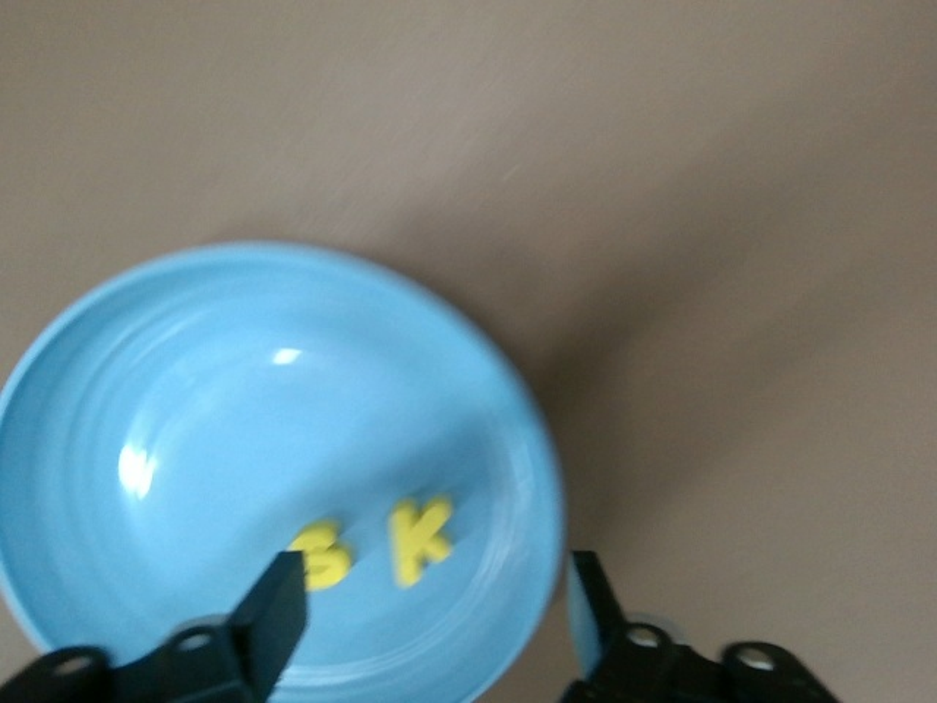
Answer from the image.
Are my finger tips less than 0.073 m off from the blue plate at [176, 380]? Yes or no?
No

